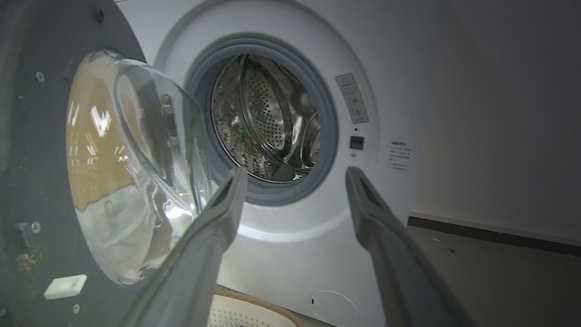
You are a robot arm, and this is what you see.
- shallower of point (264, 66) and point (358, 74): Point (358, 74)
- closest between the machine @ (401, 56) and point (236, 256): The machine @ (401, 56)
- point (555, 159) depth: 709 mm
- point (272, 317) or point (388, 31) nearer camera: Point (388, 31)
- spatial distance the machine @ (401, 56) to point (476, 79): 566 mm
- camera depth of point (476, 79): 717 mm
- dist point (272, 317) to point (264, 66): 699 mm
